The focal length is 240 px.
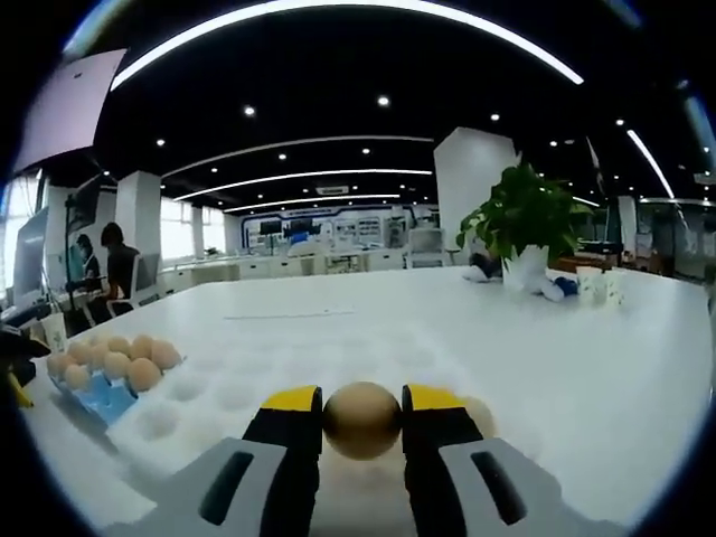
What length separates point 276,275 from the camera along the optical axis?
2672 mm

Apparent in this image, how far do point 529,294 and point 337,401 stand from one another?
0.60 meters

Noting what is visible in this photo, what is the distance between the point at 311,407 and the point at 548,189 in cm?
65.4

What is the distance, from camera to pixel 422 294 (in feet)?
1.97

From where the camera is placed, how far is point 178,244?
169.76 inches

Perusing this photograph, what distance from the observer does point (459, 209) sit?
10.962 feet

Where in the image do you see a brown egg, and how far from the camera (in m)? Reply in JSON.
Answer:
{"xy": [361, 420], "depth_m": 0.086}

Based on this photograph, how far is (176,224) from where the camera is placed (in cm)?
425.7

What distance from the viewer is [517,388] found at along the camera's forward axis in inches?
7.08

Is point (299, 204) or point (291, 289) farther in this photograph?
point (299, 204)

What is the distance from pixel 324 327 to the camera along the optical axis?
1.344ft

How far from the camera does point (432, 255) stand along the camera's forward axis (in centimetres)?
292.1

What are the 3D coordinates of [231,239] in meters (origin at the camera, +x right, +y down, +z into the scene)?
(-3.395, -0.969, 5.412)

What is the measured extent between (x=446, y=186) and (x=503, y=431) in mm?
4051

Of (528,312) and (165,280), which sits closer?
(528,312)

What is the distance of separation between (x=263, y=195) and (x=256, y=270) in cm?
364.1

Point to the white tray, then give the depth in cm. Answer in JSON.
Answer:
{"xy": [224, 392], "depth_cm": 15.8}

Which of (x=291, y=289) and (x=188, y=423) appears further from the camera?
(x=291, y=289)

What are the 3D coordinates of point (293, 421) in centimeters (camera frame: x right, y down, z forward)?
(-2.5, 5.2, 7.1)
